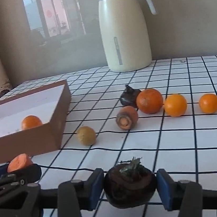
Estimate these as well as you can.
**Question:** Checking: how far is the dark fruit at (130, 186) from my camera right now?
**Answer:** roughly 0.115 meters

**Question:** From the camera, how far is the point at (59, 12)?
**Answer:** roughly 0.652 meters

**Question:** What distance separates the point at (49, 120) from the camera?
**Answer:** roughly 0.274 meters

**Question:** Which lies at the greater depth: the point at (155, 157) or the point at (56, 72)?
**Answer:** the point at (56, 72)

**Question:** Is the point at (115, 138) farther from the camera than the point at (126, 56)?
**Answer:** no

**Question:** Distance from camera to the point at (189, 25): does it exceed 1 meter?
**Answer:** no

